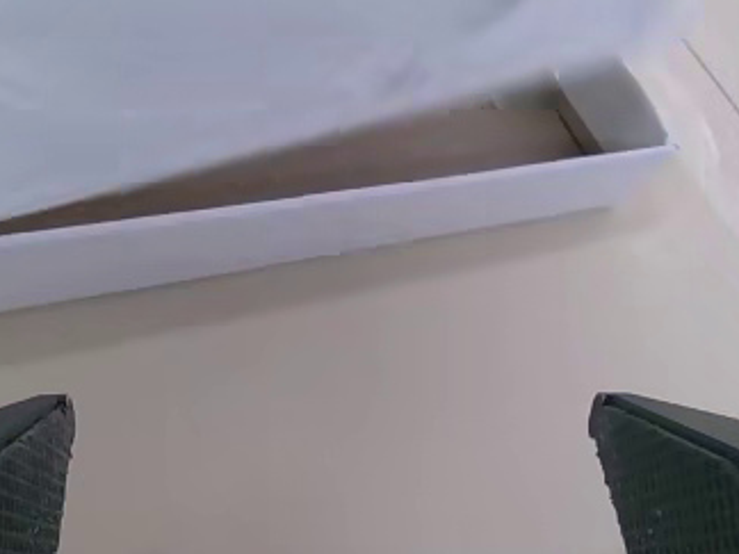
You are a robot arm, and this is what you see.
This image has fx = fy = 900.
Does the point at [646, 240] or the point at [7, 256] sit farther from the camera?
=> the point at [646, 240]
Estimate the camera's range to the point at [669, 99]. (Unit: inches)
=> 10.4 inches
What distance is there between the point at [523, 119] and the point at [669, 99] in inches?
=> 2.4 inches
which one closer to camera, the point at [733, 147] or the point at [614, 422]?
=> the point at [614, 422]
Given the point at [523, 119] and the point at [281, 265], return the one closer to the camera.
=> the point at [281, 265]
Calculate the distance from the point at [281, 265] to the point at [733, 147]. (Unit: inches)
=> 6.2 inches
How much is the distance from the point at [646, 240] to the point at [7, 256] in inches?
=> 6.0 inches
